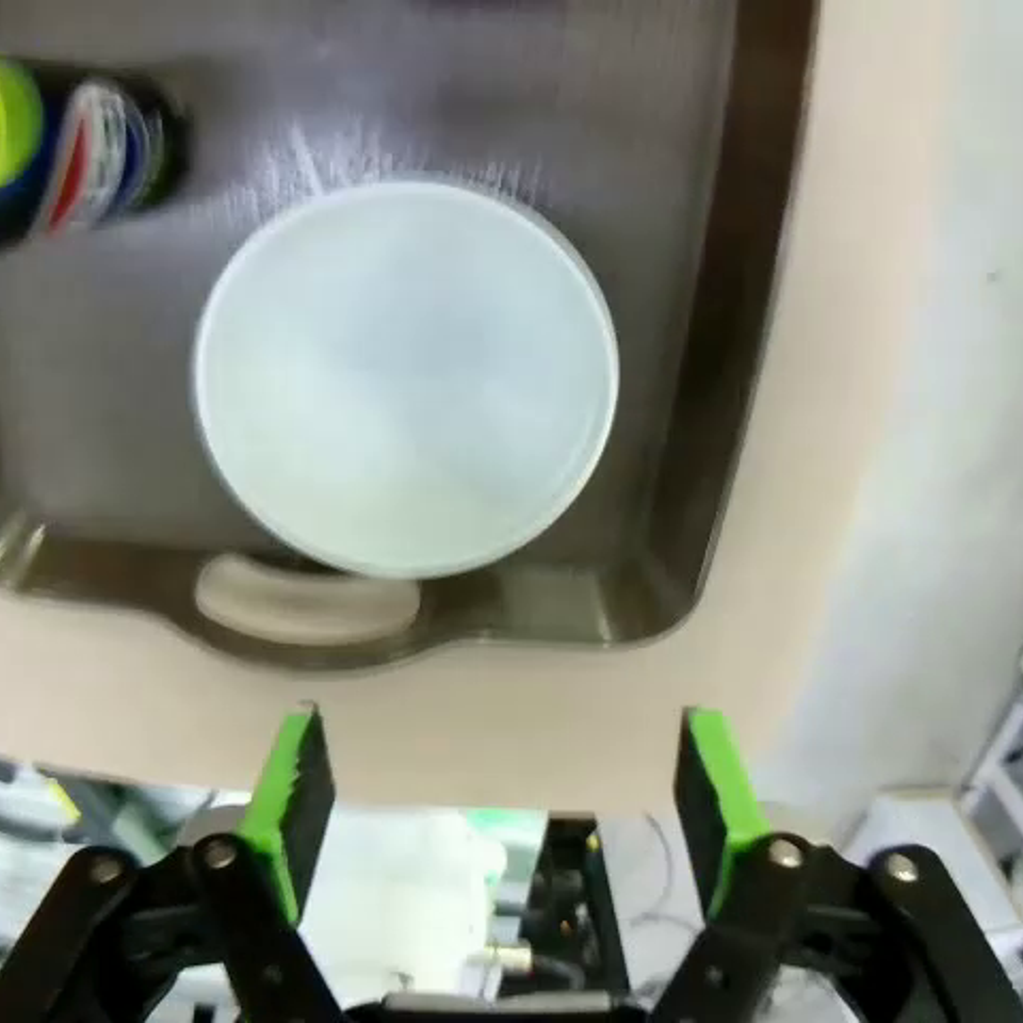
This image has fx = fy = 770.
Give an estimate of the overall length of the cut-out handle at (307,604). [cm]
8 cm end to end.
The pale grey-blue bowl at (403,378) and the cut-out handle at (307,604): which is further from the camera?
The cut-out handle is farther.
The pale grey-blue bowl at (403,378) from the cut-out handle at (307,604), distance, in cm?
Roughly 10 cm.
